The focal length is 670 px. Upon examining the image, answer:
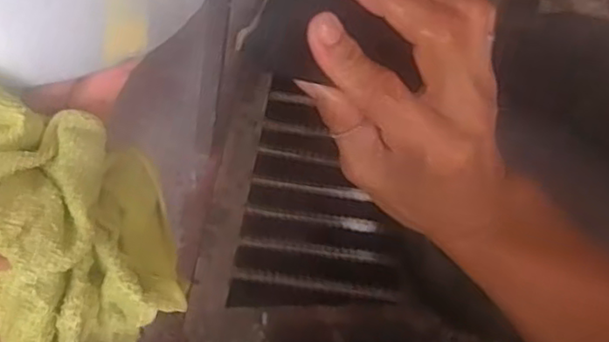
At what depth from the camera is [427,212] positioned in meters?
0.362

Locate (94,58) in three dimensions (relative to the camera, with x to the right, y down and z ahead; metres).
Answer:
(-0.091, -0.049, 0.278)

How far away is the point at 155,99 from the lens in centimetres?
97.7

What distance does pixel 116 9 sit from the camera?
0.265 metres

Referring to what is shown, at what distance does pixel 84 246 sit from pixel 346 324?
669 mm

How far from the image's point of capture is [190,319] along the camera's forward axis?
2.812 feet

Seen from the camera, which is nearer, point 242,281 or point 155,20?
point 155,20

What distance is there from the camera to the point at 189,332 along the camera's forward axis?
2.800 ft

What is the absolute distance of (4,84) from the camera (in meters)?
0.277

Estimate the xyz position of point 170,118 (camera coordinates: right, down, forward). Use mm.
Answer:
(-202, -79, 985)

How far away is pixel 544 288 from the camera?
0.371 m

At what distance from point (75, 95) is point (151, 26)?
51 mm

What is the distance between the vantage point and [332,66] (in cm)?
30.5

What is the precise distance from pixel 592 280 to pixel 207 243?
1.982 feet

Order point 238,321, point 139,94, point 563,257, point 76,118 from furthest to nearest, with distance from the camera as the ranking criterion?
point 139,94
point 238,321
point 563,257
point 76,118

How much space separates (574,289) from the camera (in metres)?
0.368

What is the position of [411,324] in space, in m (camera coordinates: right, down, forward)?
(0.133, 0.195, 0.904)

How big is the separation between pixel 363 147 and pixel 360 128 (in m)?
0.010

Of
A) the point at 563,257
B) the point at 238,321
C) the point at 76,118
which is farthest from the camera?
the point at 238,321

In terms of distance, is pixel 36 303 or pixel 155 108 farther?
pixel 155 108

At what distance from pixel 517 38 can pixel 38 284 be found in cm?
64.4

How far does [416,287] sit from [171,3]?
70.2 cm
